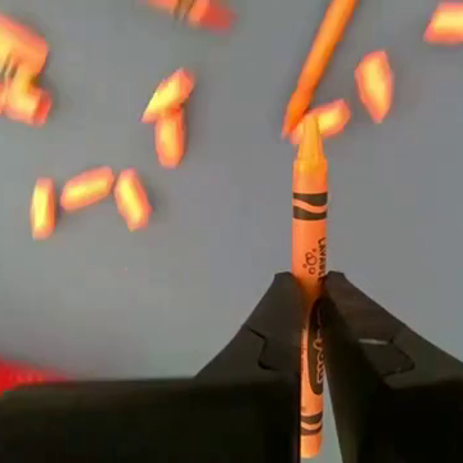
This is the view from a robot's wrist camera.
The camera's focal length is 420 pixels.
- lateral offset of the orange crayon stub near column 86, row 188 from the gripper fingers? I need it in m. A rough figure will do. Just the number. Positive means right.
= -0.11
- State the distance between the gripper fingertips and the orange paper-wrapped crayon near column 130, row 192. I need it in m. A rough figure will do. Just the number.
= 0.14
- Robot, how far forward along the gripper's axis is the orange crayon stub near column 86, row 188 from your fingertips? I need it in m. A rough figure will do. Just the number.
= 0.12
